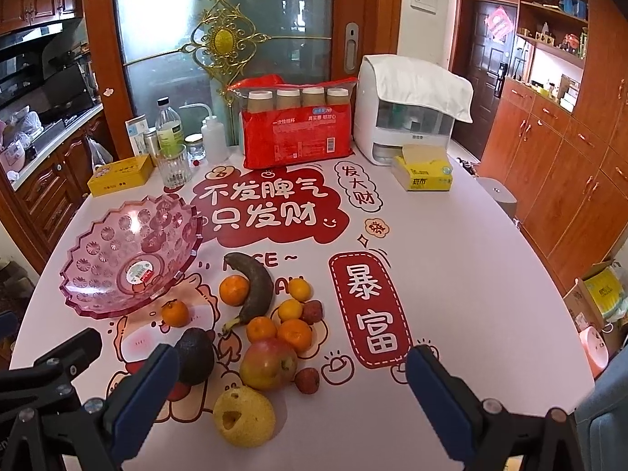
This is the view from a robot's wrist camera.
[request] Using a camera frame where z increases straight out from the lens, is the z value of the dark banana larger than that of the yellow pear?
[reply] yes
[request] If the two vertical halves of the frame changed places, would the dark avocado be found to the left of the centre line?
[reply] no
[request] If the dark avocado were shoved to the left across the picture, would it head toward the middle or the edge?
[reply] the edge
